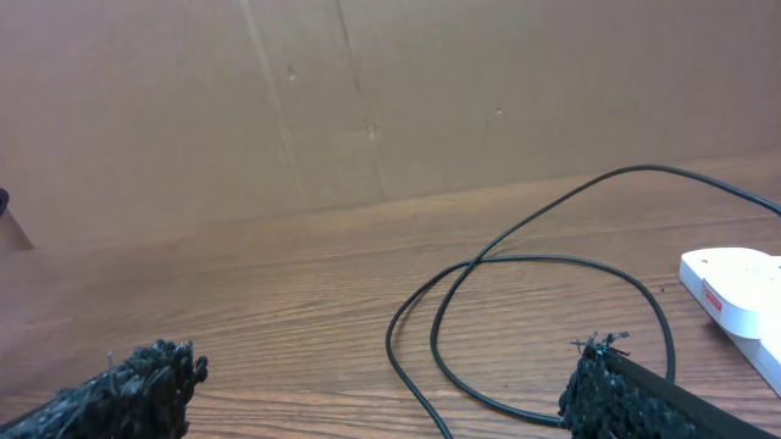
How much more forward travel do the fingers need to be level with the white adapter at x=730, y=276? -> 175 millimetres
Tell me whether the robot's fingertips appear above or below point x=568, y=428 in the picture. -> Above
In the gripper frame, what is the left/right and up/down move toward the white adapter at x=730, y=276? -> Right 252 millimetres, down 88 millimetres
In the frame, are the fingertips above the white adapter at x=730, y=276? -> No
